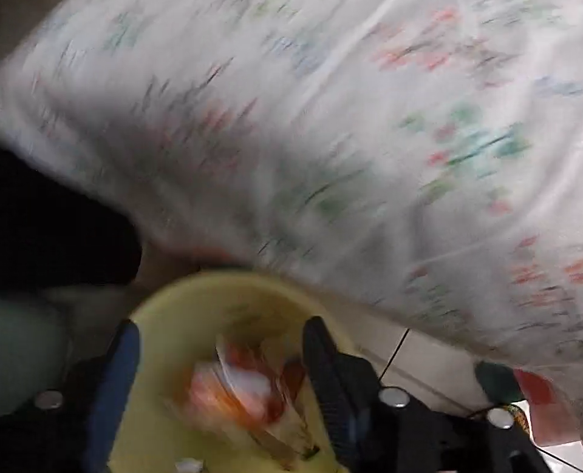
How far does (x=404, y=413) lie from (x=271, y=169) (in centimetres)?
7.7

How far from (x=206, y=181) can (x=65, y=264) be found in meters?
0.26

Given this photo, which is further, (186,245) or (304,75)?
(186,245)

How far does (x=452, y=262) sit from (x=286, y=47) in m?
0.10

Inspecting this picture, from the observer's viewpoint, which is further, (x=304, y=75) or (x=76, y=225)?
(x=76, y=225)

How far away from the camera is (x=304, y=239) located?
0.380 feet

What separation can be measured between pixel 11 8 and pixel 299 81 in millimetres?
2364

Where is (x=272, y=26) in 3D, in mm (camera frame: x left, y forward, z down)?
(5, 142, -89)

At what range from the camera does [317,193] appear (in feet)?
0.35

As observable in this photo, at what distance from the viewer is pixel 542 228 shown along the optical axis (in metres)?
0.09

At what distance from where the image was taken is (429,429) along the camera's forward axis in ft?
0.23

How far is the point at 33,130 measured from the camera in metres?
0.16

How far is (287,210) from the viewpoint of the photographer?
0.368ft

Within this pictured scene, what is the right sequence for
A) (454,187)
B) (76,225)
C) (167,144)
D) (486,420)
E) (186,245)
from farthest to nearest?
(76,225), (186,245), (167,144), (454,187), (486,420)

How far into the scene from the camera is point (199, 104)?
127 mm

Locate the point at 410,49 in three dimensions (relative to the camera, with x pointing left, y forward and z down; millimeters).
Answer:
(-48, 126, -70)

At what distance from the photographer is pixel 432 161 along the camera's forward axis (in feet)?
0.34
